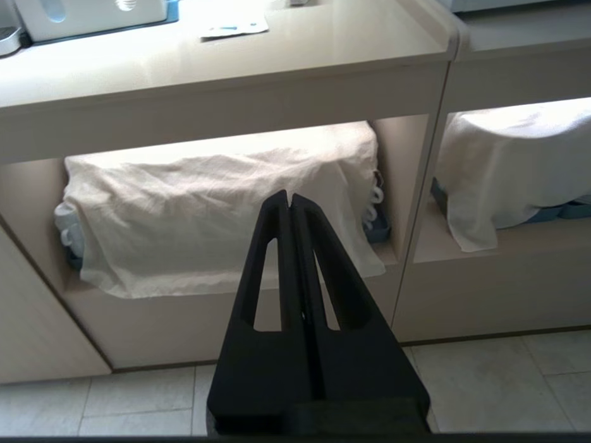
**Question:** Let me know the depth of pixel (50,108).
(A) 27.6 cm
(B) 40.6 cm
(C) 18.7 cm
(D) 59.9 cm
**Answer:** (D) 59.9 cm

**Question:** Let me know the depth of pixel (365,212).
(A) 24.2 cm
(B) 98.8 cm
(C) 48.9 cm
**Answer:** (B) 98.8 cm

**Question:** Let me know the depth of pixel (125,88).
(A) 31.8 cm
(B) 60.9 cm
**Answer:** (B) 60.9 cm

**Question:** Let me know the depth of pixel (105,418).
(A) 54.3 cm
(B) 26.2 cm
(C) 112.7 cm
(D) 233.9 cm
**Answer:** (C) 112.7 cm

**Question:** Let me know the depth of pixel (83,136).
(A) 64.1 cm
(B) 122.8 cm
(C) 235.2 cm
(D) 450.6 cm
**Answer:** (A) 64.1 cm

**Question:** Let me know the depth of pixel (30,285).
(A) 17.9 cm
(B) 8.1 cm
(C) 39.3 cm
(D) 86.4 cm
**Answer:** (D) 86.4 cm

